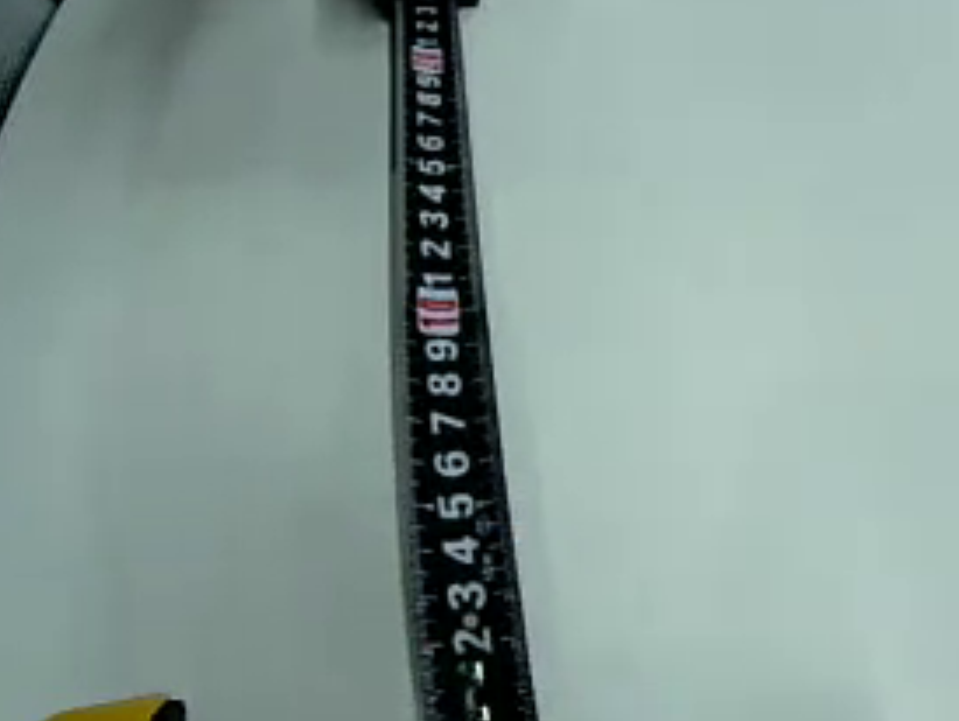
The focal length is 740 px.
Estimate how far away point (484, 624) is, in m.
0.147
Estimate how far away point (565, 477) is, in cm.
17.1
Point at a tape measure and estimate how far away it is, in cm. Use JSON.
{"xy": [463, 600], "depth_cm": 14.9}
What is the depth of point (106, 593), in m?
0.157
